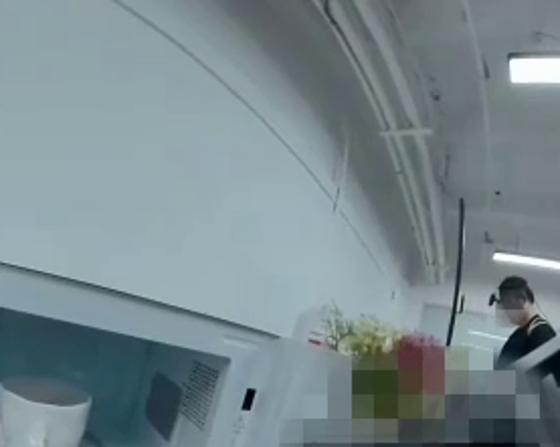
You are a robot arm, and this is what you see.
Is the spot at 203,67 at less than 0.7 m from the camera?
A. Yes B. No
B
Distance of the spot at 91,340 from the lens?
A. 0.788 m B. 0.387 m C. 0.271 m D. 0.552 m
B
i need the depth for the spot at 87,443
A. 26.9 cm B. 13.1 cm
A
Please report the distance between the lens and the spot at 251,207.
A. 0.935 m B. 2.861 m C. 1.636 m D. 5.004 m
C
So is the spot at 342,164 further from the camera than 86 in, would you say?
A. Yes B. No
A
